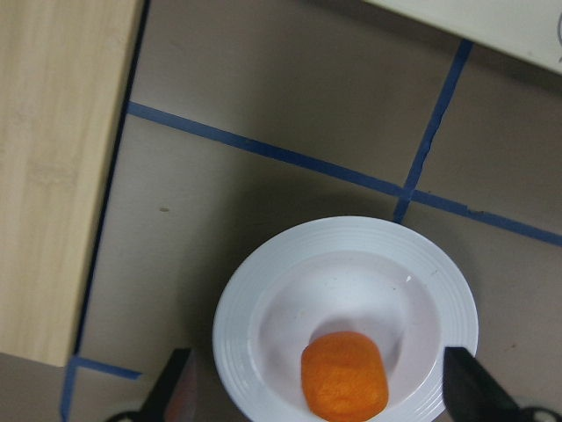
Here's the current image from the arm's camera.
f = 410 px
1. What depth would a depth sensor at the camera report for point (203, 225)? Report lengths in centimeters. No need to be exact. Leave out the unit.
36
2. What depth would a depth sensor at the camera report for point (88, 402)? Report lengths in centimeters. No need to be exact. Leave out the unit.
40
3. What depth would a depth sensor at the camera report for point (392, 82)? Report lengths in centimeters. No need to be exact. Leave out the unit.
35
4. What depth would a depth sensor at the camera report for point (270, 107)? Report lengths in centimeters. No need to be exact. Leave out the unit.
35
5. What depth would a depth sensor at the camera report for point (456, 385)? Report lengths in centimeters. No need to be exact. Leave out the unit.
13
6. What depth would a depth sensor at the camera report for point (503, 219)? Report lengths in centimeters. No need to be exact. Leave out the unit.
37
